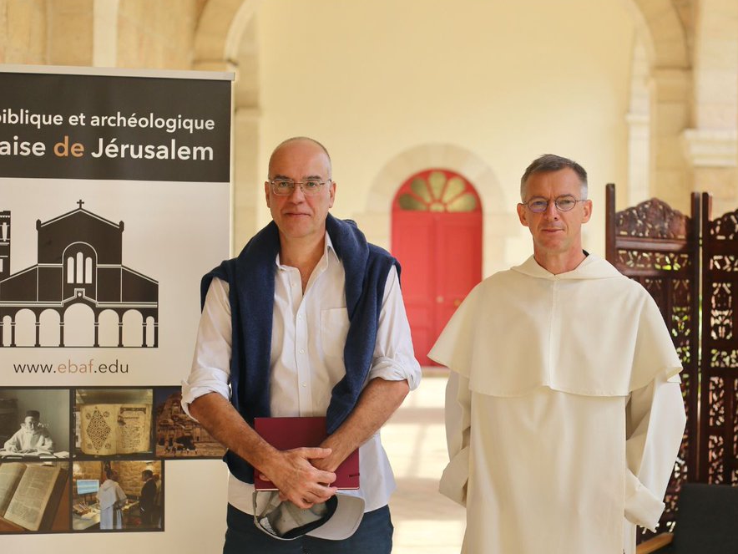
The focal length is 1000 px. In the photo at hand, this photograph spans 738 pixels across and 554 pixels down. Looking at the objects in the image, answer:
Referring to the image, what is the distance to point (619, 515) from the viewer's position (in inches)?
89.6

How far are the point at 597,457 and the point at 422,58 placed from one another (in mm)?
11504

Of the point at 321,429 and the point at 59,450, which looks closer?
the point at 321,429

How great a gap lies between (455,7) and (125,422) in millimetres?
10970

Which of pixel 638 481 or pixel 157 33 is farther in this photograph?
pixel 157 33

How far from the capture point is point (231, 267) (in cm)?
255

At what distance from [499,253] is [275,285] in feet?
35.9

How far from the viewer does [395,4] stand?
43.7ft

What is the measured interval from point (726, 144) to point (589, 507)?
7631 millimetres

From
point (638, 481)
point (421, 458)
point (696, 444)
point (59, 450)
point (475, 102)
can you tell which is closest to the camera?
point (638, 481)

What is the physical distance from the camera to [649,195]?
1176 cm

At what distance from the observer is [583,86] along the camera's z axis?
13272 millimetres

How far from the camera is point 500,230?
43.7ft

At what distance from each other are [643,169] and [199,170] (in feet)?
34.8

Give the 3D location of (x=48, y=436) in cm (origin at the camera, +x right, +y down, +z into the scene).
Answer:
(-104, 52, 329)

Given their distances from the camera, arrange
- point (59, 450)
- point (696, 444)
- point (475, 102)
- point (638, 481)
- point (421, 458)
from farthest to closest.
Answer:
1. point (475, 102)
2. point (421, 458)
3. point (696, 444)
4. point (59, 450)
5. point (638, 481)

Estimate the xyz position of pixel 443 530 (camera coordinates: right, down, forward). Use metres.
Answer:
(0.43, 1.45, 5.72)

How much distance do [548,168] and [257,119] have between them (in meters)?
10.8

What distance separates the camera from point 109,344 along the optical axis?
3.27 metres

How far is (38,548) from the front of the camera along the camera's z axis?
3.27 meters

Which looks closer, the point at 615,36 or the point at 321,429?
the point at 321,429

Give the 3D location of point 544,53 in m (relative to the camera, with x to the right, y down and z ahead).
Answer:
(2.35, -2.99, 13.27)

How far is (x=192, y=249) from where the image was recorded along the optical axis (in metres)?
3.31
